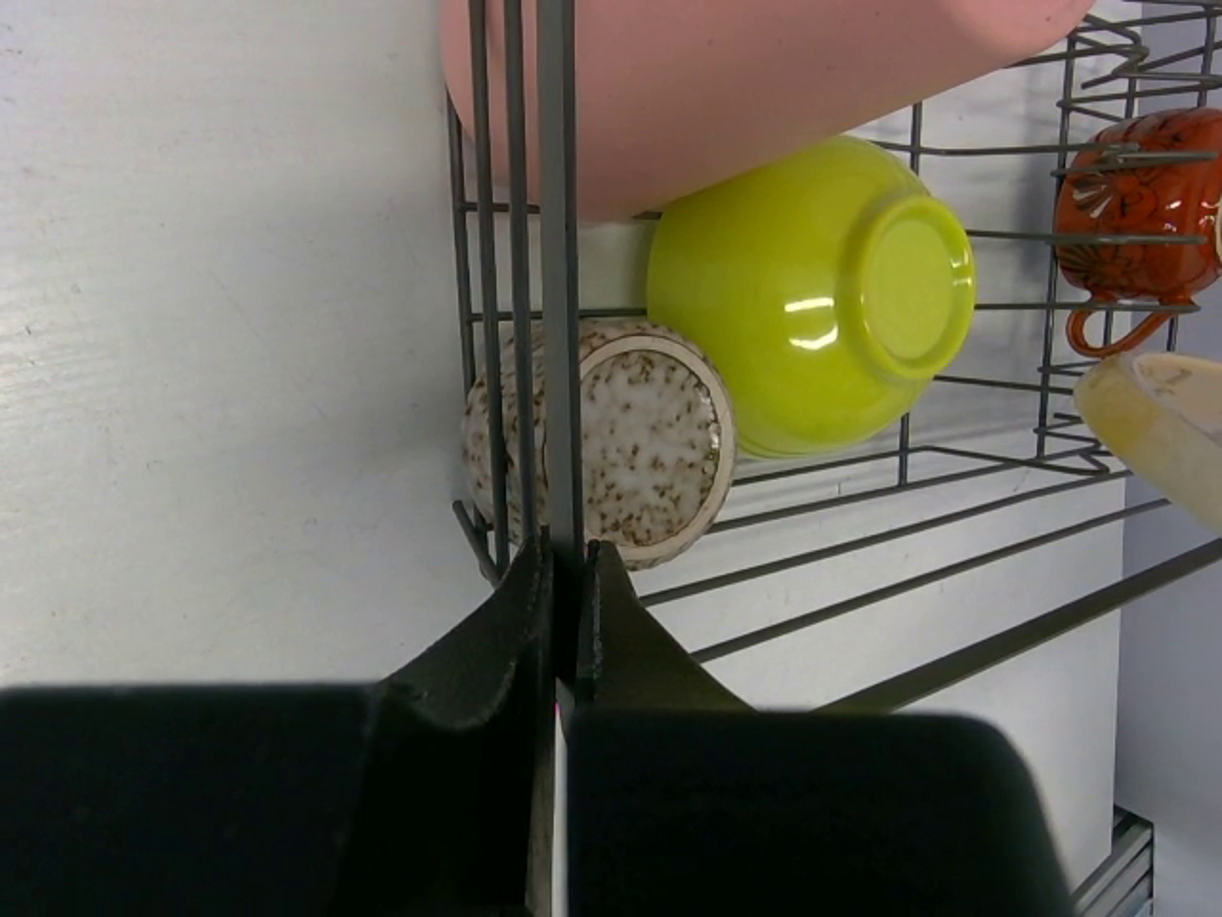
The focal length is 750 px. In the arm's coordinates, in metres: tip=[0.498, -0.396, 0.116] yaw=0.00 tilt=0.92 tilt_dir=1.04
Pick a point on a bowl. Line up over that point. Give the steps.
Bowl: at (816, 272)
Spot straight below the gripper: (416, 487)
Offset right in the picture ≈ 0.089 m
Offset up in the picture ≈ 0.064 m
Picture right, in the arm's axes = (cos(yaw), sin(yaw)) = (cos(0.00), sin(0.00)) = (1.000, 0.000)
Picture up, in the arm's axes = (-sin(yaw), cos(yaw)) = (0.000, 1.000)
Move = offset right * picture right + offset up * picture up = 0.089 * (1.000, 0.000) + 0.064 * (0.000, 1.000) = (0.089, 0.064) m
New position = tip + move = (0.498, -0.396) + (0.089, 0.064) = (0.587, -0.332) m
Distance to move = sqrt(0.089^2 + 0.064^2) = 0.110 m
Lined up to begin with (within 0.02 m)? 0.110 >= 0.02, so no
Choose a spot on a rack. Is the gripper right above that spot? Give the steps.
Rack: at (1062, 449)
Spot straight below the gripper: (416, 487)
Offset right in the picture ≈ 0.376 m
Offset up in the picture ≈ -0.004 m
Picture right, in the arm's axes = (cos(yaw), sin(yaw)) = (cos(0.00), sin(0.00)) = (1.000, 0.000)
Picture up, in the arm's axes = (-sin(yaw), cos(yaw)) = (0.000, 1.000)
Move = offset right * picture right + offset up * picture up = 0.376 * (1.000, 0.000) + (-0.004) * (0.000, 1.000) = (0.376, -0.004) m
New position = tip + move = (0.498, -0.396) + (0.376, -0.004) = (0.874, -0.400) m
Distance to move = sqrt(0.376^2 + (-0.004)^2) = 0.376 m
Lined up (within 0.02 m)? 0.376 >= 0.02, so no
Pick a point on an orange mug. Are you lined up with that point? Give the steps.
Orange mug: at (1169, 199)
Spot straight below the gripper: (416, 487)
Offset right in the picture ≈ 0.299 m
Offset up in the picture ≈ 0.112 m
Picture right, in the arm's axes = (cos(yaw), sin(yaw)) = (cos(0.00), sin(0.00)) = (1.000, 0.000)
Picture up, in the arm's axes = (-sin(yaw), cos(yaw)) = (0.000, 1.000)
Move = offset right * picture right + offset up * picture up = 0.299 * (1.000, 0.000) + 0.112 * (0.000, 1.000) = (0.299, 0.112) m
New position = tip + move = (0.498, -0.396) + (0.299, 0.112) = (0.797, -0.284) m
Distance to move = sqrt(0.299^2 + 0.112^2) = 0.319 m
Lined up (within 0.02 m)? 0.319 >= 0.02, so no
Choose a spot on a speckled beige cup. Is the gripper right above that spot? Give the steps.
Speckled beige cup: at (655, 402)
Spot straight below the gripper: (416, 487)
Offset right in the picture ≈ 0.042 m
Offset up in the picture ≈ 0.028 m
Picture right, in the arm's axes = (cos(yaw), sin(yaw)) = (cos(0.00), sin(0.00)) = (1.000, 0.000)
Picture up, in the arm's axes = (-sin(yaw), cos(yaw)) = (0.000, 1.000)
Move = offset right * picture right + offset up * picture up = 0.042 * (1.000, 0.000) + 0.028 * (0.000, 1.000) = (0.042, 0.028) m
New position = tip + move = (0.498, -0.396) + (0.042, 0.028) = (0.540, -0.368) m
Distance to move = sqrt(0.042^2 + 0.028^2) = 0.050 m
Lined up (within 0.02 m)? 0.050 >= 0.02, so no
